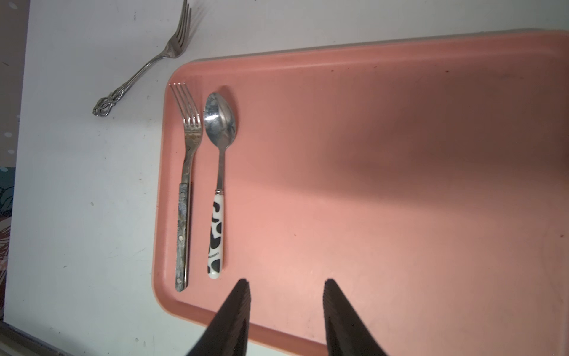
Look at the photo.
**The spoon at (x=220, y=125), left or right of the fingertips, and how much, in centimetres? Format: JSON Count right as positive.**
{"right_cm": -7}

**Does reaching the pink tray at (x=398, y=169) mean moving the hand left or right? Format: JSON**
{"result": "right"}

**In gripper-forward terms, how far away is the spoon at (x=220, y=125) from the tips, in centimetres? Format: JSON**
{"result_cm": 15}

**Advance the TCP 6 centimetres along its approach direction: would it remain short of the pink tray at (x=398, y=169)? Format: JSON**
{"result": true}

